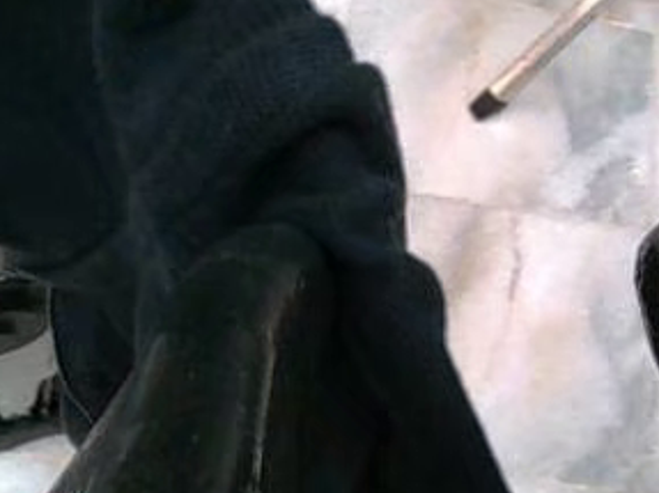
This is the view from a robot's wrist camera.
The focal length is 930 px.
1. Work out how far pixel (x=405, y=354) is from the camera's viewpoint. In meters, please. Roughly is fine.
0.10
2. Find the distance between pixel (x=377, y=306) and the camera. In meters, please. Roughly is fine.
0.10
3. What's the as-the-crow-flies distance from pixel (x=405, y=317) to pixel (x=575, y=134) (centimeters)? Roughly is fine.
93
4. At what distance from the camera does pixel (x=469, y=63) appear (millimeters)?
1011
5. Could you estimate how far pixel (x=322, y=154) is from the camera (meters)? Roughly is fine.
0.10
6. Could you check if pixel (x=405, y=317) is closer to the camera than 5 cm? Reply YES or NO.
NO
